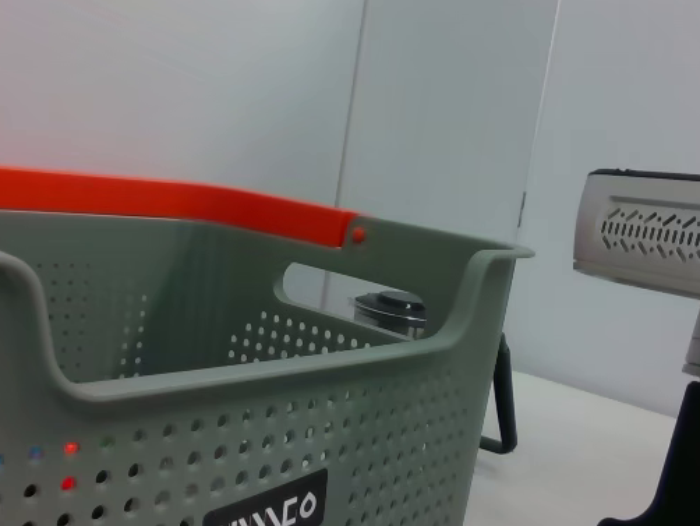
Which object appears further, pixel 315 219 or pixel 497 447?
pixel 497 447

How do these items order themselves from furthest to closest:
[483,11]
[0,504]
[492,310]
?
[483,11], [492,310], [0,504]

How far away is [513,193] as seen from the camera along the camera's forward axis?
3.150ft

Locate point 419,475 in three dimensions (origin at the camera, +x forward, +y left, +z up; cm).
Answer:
(36.0, -2.9, -8.9)

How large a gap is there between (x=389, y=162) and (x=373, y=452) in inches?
17.75

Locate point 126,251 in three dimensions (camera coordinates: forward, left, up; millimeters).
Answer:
(514, 137, 7)

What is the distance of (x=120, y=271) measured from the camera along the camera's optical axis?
514mm

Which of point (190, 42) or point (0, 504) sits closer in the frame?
point (0, 504)

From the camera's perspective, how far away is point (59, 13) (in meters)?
0.469

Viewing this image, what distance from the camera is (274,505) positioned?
0.932 ft

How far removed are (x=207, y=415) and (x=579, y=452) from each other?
0.551 metres

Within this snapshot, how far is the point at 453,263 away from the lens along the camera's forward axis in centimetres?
44.1

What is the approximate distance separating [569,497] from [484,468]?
6.5 cm

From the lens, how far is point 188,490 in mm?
255

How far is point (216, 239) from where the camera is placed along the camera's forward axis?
0.544 meters

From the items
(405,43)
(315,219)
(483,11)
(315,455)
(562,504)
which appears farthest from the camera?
(483,11)

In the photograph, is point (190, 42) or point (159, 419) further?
point (190, 42)

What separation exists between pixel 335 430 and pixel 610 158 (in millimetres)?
718

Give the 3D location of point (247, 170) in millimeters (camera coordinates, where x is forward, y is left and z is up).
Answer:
(612, 74, 67)

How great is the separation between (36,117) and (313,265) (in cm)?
17.9

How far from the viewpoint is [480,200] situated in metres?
0.899

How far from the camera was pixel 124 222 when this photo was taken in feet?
1.674

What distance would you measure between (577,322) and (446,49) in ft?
1.188
